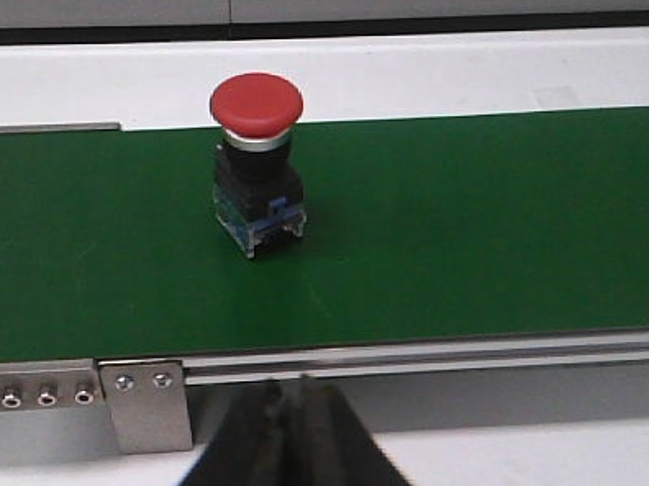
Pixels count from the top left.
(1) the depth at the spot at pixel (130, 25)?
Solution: 23.6 inches
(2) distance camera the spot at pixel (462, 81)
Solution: 23.0 inches
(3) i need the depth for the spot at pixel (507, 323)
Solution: 13.4 inches
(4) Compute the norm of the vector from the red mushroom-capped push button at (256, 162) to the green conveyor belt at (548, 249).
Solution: 5.6 inches
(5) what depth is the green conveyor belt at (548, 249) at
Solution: 14.7 inches
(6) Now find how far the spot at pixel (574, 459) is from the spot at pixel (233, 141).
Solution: 8.4 inches
